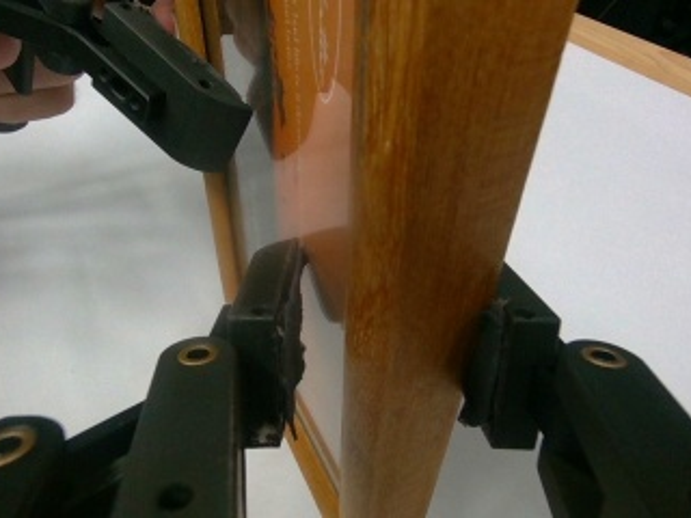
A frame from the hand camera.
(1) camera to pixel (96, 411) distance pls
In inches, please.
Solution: 7.8 inches
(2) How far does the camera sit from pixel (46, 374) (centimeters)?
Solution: 21.0 centimeters
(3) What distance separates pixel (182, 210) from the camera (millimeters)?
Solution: 279 millimeters
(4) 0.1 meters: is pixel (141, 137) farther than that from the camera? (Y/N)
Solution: Y
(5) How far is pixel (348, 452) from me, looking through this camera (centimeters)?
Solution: 8.8 centimeters
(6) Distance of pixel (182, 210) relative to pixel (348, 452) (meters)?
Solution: 0.225 meters
